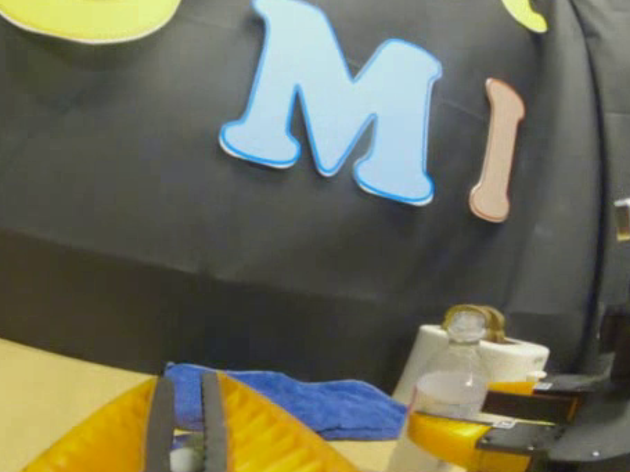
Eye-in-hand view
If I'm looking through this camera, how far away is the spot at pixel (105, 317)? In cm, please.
56.9
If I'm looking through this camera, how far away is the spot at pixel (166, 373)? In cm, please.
58.8
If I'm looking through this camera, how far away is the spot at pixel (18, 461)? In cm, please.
27.1
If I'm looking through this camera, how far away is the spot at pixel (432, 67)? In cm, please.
81.3
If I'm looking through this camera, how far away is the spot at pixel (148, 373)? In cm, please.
60.7
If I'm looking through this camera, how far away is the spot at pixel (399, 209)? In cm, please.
76.3
